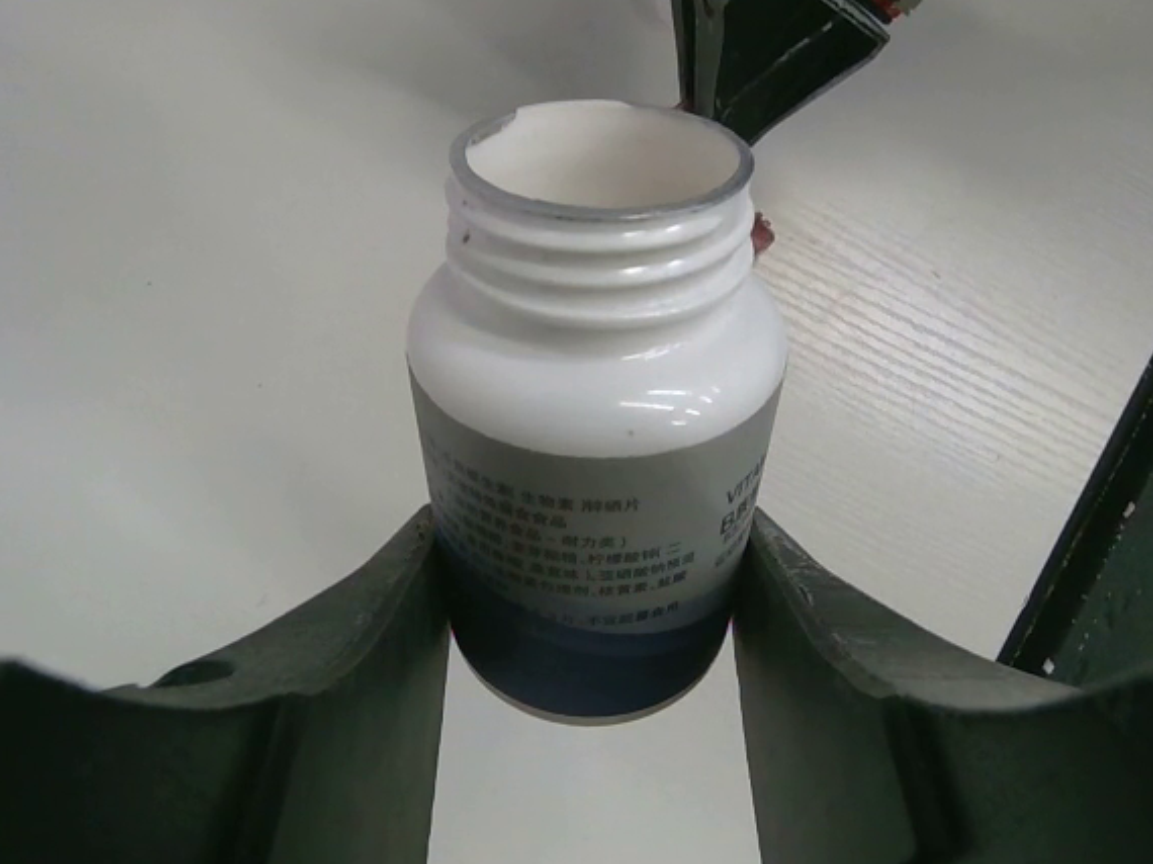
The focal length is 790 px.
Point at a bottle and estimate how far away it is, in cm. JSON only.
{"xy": [597, 330], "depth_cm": 8.9}
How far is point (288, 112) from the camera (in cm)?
35.9
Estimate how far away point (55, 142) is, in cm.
36.0
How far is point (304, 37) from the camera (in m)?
0.362
